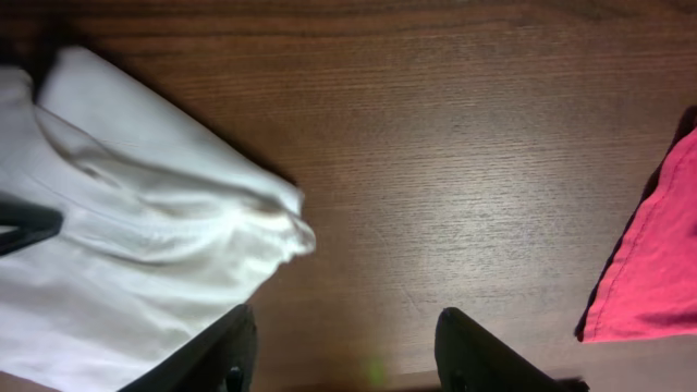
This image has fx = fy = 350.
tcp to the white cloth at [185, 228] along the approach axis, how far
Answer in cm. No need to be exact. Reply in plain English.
Ignoring sideways offset, the white cloth at [185, 228] is ahead of the fingertips along the gripper's pointing direction by 12 cm.
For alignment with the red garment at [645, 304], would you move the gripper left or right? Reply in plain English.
To line up with the red garment at [645, 304], the gripper must shift right.
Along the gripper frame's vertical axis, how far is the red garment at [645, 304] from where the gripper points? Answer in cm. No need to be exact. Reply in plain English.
The up/down move of the end effector in its own frame that lines it up with the red garment at [645, 304] is 13 cm down.
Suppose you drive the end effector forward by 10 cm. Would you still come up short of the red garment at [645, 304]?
Yes
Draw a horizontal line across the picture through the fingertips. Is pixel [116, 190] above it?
Yes.
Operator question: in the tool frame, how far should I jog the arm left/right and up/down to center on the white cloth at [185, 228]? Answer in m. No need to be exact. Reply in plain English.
Aligning the claw with the white cloth at [185, 228] in gripper coordinates takes 0.10 m left and 0.04 m down.
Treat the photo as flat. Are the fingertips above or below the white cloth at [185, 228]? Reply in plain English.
The fingertips appear below the white cloth at [185, 228] in the photo.
